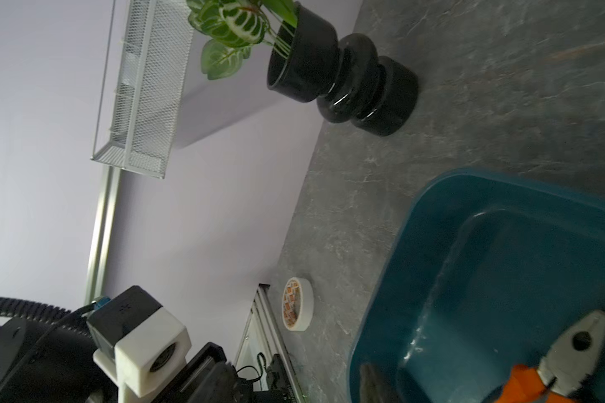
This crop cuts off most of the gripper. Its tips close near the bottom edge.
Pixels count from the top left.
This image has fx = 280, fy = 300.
How far must the fingertips go to be at the orange-handled pliers located at (567,365)? -> ~20.5 centimetres
